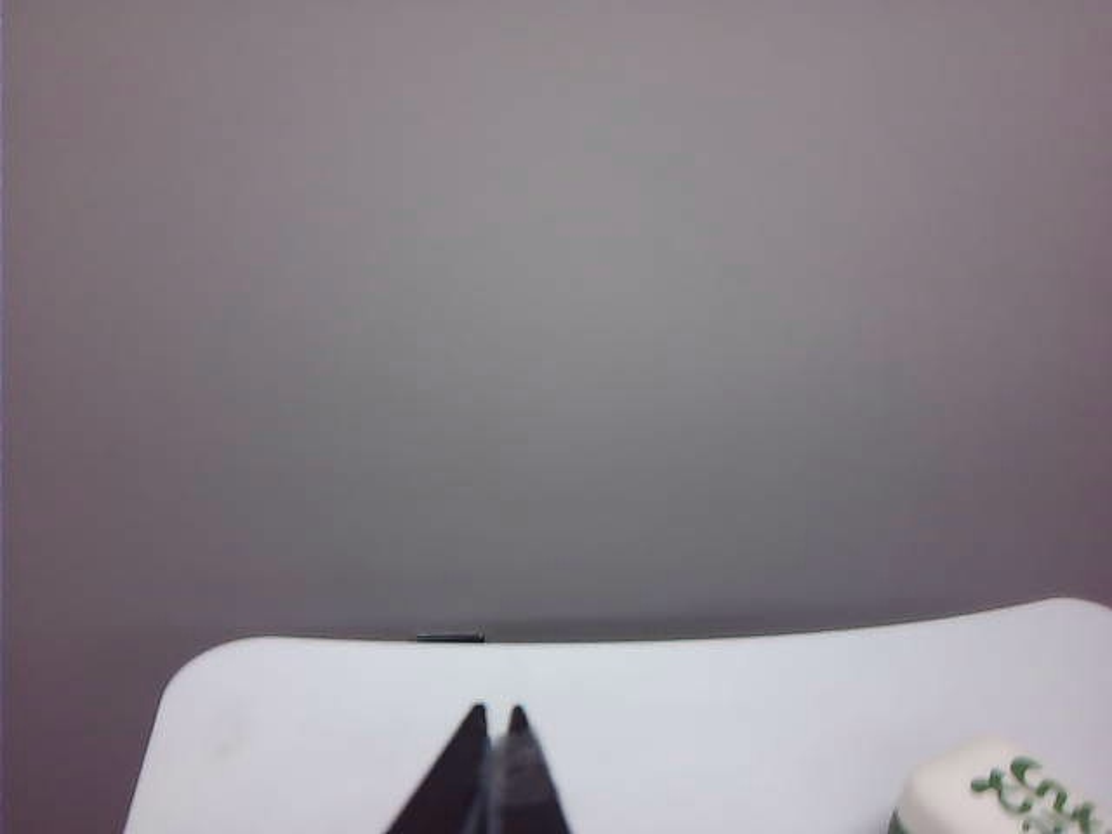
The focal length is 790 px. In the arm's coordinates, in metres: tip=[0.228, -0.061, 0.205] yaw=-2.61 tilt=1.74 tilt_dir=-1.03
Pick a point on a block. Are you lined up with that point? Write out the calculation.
Block: pixel (1003, 796)
Spot straight below the gripper: below the picture
Gap right in the picture ≈ 0.228 m
Gap up in the picture ≈ 0.215 m
Picture right, in the arm's axes = (cos(yaw), sin(yaw)) = (cos(-2.61), sin(-2.61)) = (-0.862, -0.507)
Picture up, in the arm's axes = (-sin(yaw), cos(yaw)) = (0.507, -0.862)
Move = gap right * picture right + gap up * picture up = 0.228 * (-0.862, -0.507) + 0.215 * (0.507, -0.862) = (-0.088, -0.301) m
Target = tip + move = (0.228, -0.061) + (-0.088, -0.301) = (0.140, -0.362) m
Distance to move = sqrt((-0.088)^2 + (-0.301)^2) = 0.314 m
Lined up (within 0.02 m)? 0.314 >= 0.02, so no
